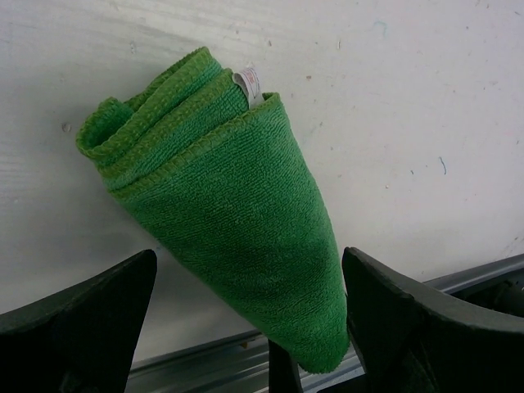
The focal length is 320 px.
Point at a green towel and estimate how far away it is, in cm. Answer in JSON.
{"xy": [208, 169], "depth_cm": 11.6}
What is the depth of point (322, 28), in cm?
18.8
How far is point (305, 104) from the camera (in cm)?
20.0
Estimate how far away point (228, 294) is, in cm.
15.1
